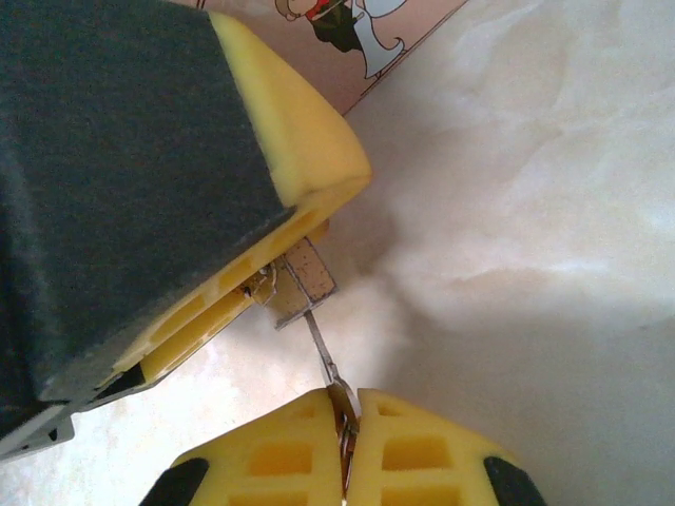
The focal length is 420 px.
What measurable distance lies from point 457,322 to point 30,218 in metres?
0.079

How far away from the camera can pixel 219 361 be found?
0.506ft

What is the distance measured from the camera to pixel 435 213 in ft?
0.339

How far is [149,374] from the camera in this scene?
0.090 m

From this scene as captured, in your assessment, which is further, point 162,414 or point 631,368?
point 162,414

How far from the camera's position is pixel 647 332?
0.068 meters

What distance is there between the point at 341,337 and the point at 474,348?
39 mm

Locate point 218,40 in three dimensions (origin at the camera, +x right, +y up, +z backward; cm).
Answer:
(-1.8, 3.3, -6.3)

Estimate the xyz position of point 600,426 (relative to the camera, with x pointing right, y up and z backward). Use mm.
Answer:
(45, -29, -70)

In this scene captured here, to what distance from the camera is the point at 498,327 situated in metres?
0.086

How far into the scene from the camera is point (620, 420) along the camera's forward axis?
2.68 inches

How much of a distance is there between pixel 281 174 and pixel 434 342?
2.17 inches

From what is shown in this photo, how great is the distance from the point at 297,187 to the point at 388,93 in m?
0.076

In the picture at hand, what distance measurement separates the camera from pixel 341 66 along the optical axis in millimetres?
122

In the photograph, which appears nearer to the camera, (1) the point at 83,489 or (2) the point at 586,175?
(2) the point at 586,175

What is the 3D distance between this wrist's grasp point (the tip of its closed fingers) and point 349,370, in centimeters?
1.8

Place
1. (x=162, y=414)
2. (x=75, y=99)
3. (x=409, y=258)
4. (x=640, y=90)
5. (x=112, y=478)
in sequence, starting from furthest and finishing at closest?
(x=112, y=478), (x=162, y=414), (x=409, y=258), (x=640, y=90), (x=75, y=99)

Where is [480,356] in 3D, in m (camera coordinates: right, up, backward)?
(0.030, -0.021, -0.087)

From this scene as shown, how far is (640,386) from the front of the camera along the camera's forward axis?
0.067 meters

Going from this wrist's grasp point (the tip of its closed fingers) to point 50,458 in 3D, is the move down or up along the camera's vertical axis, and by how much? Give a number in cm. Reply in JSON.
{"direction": "down", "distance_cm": 9.3}

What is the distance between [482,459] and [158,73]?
0.074 meters

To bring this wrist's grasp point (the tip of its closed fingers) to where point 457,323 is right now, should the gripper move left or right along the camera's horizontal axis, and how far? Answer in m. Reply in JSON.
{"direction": "right", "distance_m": 0.026}

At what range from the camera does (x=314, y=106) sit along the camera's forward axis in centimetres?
7.5

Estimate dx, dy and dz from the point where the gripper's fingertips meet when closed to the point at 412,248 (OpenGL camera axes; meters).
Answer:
(0.018, 0.038, -0.012)

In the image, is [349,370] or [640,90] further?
[349,370]

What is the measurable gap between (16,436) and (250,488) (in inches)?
1.20

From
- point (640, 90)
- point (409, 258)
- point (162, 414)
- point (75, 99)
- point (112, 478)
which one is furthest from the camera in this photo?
point (112, 478)
